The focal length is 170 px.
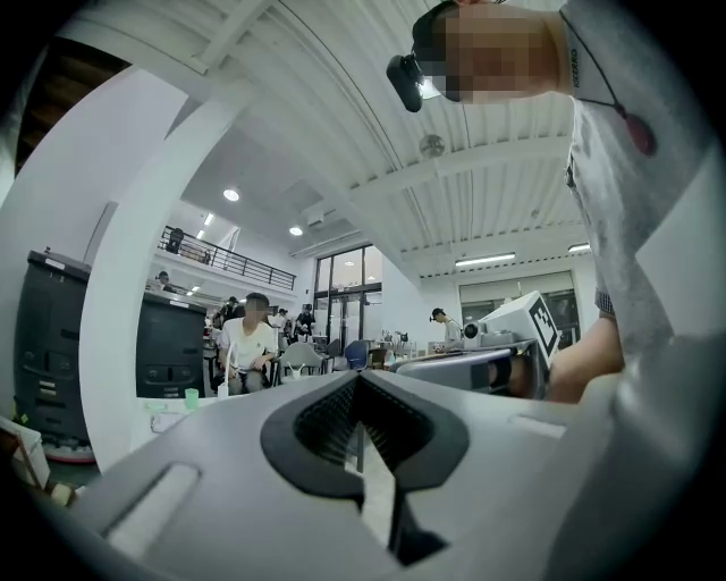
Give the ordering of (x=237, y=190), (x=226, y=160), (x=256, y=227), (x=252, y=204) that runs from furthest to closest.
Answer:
(x=256, y=227)
(x=252, y=204)
(x=237, y=190)
(x=226, y=160)

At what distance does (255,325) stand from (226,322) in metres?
0.250

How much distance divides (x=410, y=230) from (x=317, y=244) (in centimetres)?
484.8

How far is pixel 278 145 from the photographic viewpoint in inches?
43.89

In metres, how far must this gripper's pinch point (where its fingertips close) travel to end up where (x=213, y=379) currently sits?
1.661

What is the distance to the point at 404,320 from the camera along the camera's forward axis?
489.2cm

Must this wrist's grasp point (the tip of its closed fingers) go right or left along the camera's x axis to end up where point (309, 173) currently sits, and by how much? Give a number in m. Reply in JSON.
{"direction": "left", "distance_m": 0.488}

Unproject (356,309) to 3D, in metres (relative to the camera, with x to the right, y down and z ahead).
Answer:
(-0.099, 0.719, 6.192)

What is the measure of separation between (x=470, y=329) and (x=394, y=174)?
6.364 ft

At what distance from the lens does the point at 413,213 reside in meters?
2.301

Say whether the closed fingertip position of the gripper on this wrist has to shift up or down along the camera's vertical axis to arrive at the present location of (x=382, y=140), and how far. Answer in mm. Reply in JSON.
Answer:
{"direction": "up", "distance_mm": 1428}

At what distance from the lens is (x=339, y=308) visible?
6.547 m

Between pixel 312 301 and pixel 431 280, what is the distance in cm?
476.7

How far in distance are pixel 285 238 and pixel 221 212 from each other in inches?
106.11

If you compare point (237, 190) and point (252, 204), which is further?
point (252, 204)

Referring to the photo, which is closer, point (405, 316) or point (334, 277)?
point (405, 316)

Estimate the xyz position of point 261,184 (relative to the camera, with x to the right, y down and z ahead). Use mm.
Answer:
(-2802, -3015, 4070)

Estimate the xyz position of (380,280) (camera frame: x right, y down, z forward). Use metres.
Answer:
(0.734, -0.302, 5.919)

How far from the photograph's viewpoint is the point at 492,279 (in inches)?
159.23

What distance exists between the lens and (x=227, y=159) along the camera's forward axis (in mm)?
3050

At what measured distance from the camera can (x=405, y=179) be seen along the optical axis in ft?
5.084

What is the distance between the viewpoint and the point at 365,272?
6296 millimetres

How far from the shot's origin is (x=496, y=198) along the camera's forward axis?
1763 millimetres

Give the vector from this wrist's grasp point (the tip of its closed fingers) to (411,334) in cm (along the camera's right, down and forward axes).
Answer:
(147.4, 123.0, 460.3)

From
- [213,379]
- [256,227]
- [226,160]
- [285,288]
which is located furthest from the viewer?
[285,288]

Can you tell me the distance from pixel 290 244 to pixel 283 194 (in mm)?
2843

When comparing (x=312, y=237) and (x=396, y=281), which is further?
(x=312, y=237)
